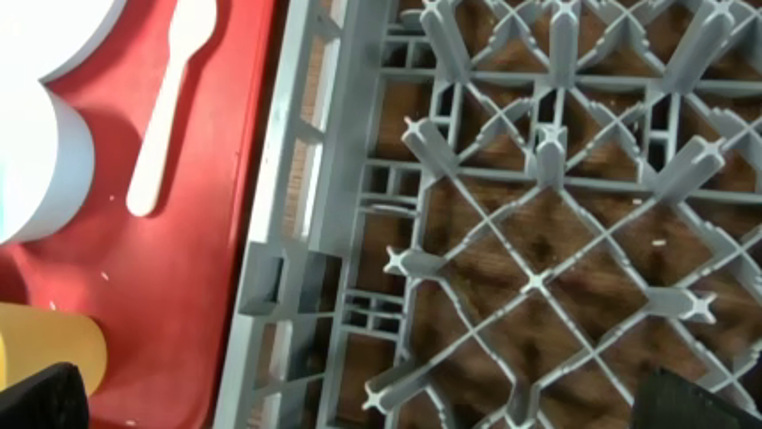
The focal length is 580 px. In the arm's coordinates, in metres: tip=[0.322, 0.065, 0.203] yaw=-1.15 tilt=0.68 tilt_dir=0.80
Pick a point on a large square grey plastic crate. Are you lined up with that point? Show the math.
Large square grey plastic crate: at (560, 185)
Where the gripper would land if lowered vertically: (477, 331)
Gap right in the picture ≈ 0.044 m
Gap up in the picture ≈ 0.070 m
Picture right, in the arm's axes = (cos(yaw), sin(yaw)) = (cos(-1.15), sin(-1.15)) = (0.408, -0.913)
Picture up, in the arm's axes = (-sin(yaw), cos(yaw)) = (0.913, 0.408)
Move = gap right × picture right + gap up × picture up = 0.044 × (0.408, -0.913) + 0.070 × (0.913, 0.408) = (0.082, -0.012) m
Target = tip + move = (0.322, 0.065) + (0.082, -0.012) = (0.404, 0.053) m
Length of the move = √(0.082² + (-0.012)²) = 0.083 m
Lined up (within 0.02 m)? 0.083 ≥ 0.02, so no
